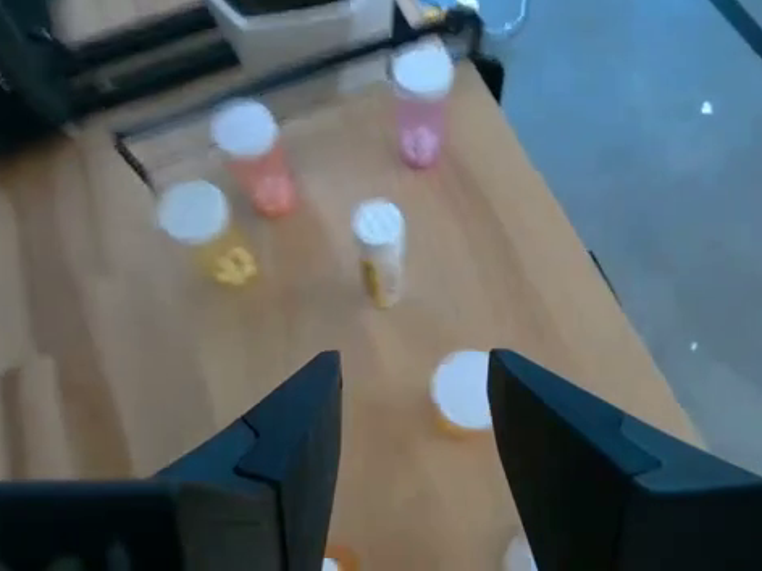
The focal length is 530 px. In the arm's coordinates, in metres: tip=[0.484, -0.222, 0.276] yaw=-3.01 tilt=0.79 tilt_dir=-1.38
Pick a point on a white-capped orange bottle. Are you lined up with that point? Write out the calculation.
White-capped orange bottle: at (460, 391)
Going straight down, the gripper lands at: (415, 448)
Gap right in the image ≈ 0.015 m
Gap up in the image ≈ 0.011 m
Image right, in the arm's axes = (cos(yaw), sin(yaw)) = (cos(-3.01), sin(-3.01)) = (-0.991, -0.131)
Image up, in the arm's axes = (-sin(yaw), cos(yaw)) = (0.131, -0.991)
Move = gap right · image right + gap up · image up = 0.015 · (-0.991, -0.131) + 0.011 · (0.131, -0.991) = (-0.013, -0.013) m
Target = tip + move = (0.484, -0.222) + (-0.013, -0.013) = (0.471, -0.235) m
Length of the move = √((-0.013)² + (-0.013)²) = 0.018 m
Lined up (within 0.02 m)? 0.018 < 0.02, so yes
